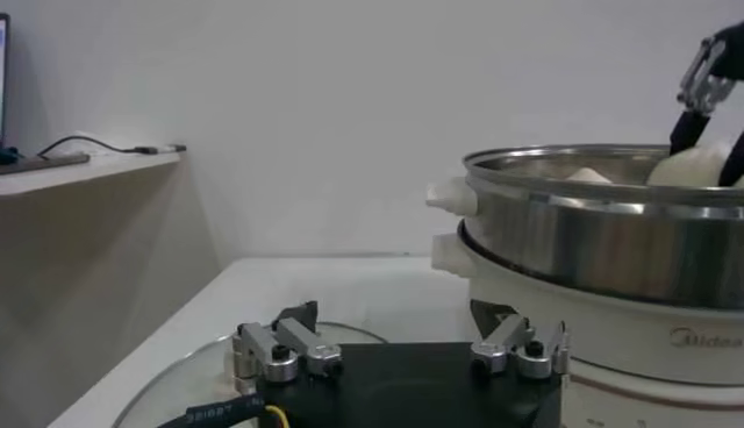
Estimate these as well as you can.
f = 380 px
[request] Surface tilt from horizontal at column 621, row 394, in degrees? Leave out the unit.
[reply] 81
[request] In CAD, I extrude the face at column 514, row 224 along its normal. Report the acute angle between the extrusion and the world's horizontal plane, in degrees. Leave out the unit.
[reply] 2
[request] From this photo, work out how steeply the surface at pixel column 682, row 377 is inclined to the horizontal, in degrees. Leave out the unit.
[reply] 82
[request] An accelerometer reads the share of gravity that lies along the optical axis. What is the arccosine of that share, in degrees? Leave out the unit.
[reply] 75
